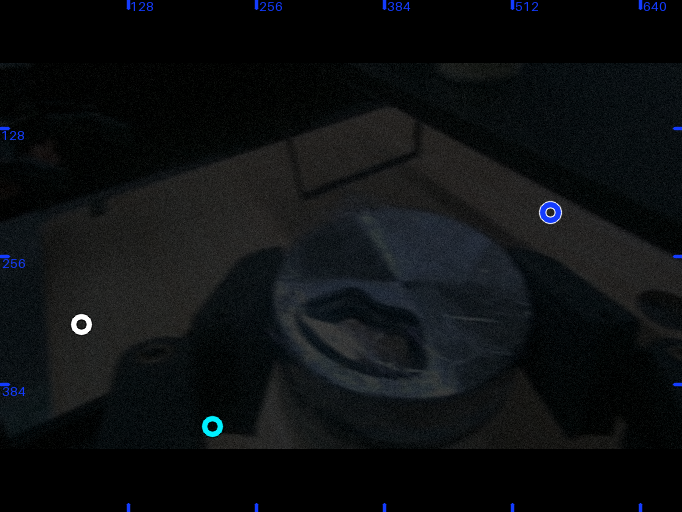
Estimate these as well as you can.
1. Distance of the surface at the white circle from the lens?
473 mm
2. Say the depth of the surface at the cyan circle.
76 mm
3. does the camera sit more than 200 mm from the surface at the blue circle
yes
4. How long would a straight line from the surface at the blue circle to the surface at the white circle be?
612 mm
